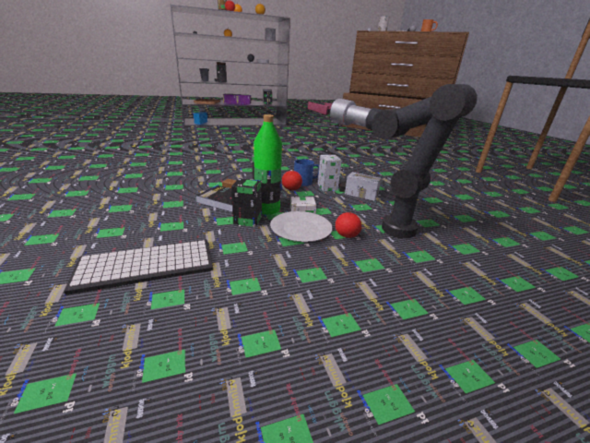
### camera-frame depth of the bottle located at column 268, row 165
Around 92.7 cm

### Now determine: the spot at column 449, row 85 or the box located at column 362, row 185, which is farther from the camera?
The box located at column 362, row 185

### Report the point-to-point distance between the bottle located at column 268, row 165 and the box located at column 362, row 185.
Around 41.5 cm

